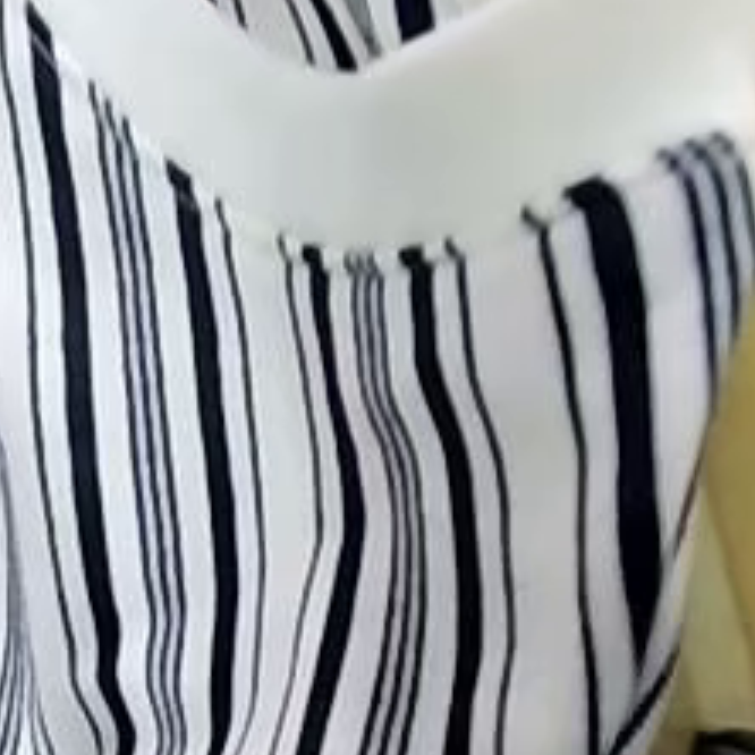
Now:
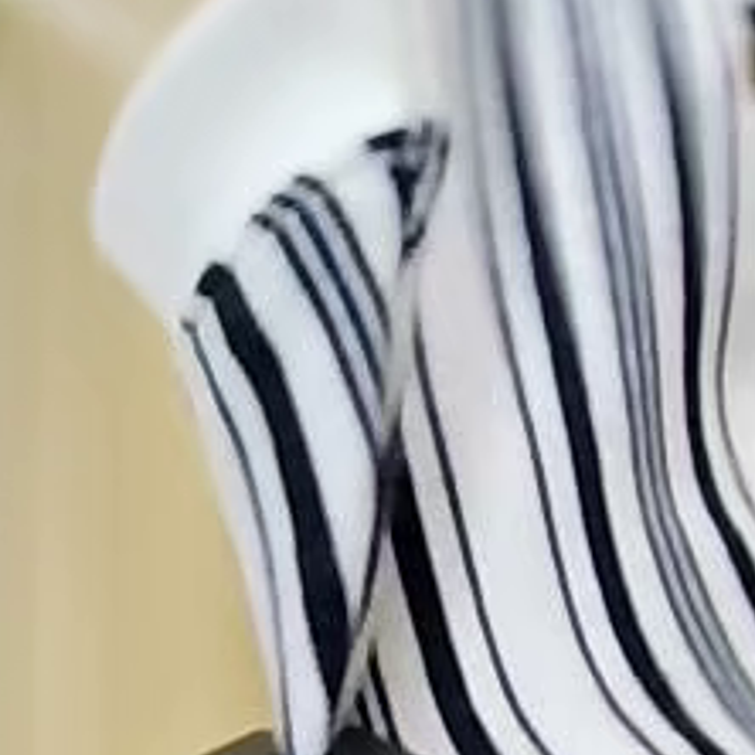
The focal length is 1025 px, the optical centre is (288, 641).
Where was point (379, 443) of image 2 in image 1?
moved
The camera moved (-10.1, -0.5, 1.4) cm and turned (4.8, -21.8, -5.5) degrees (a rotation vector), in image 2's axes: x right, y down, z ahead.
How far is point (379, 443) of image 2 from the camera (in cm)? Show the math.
In image 1: it moved, so can't triangulate
Estimated depth ~ 10.1 cm
